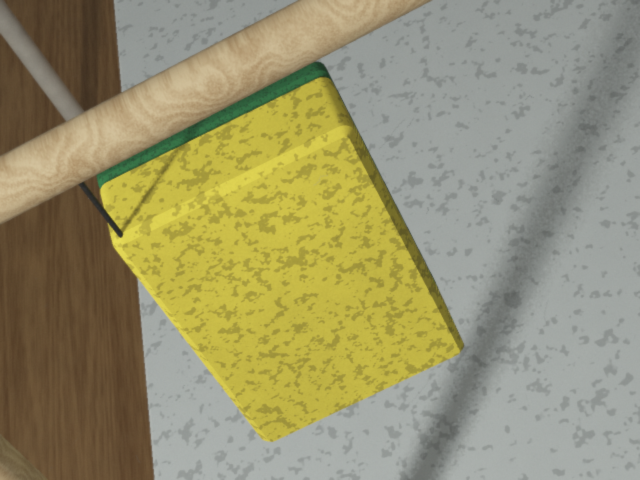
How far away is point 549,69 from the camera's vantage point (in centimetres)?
74.4

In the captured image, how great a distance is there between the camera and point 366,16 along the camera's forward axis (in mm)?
324

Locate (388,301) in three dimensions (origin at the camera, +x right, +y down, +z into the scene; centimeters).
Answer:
(1.9, 1.7, 39.9)

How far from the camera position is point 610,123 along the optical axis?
706 mm

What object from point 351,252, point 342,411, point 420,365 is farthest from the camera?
point 342,411

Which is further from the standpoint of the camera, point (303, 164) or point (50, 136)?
point (303, 164)

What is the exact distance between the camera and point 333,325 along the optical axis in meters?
0.40

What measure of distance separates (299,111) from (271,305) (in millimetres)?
58

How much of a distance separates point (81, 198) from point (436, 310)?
60.19 inches

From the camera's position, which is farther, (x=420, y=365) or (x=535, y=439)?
(x=535, y=439)

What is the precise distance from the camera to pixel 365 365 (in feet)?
1.36

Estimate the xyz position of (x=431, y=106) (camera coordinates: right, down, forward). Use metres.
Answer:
(0.060, -0.071, 0.760)

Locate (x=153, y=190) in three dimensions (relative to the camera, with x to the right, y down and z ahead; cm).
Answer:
(-4.2, -1.3, 36.2)

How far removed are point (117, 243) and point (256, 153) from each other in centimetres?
4.2

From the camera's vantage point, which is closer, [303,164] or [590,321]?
[303,164]

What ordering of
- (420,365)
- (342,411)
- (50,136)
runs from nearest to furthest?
1. (50,136)
2. (420,365)
3. (342,411)

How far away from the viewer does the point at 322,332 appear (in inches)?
15.77

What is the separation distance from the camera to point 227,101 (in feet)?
1.08

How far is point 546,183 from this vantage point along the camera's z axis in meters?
0.70

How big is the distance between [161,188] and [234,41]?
52mm

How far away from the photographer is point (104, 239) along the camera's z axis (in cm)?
182.8

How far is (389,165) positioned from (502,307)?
0.390 feet

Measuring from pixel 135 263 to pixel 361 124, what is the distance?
42.0 cm
